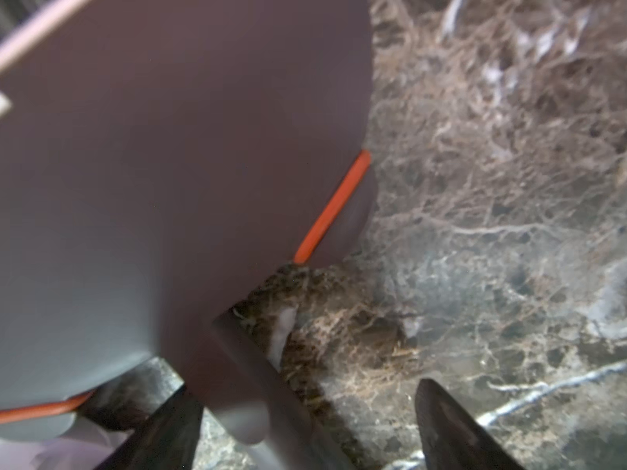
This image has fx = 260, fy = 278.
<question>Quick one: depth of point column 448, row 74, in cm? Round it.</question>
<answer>7 centimeters</answer>
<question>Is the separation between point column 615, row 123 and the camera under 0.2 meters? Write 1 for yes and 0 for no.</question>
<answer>1</answer>
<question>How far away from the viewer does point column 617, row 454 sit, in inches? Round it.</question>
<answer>5 inches</answer>
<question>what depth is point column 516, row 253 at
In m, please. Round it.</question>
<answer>0.09 meters</answer>
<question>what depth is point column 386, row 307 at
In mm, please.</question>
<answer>92 millimeters</answer>
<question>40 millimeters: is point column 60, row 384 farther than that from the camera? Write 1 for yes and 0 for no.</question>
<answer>1</answer>
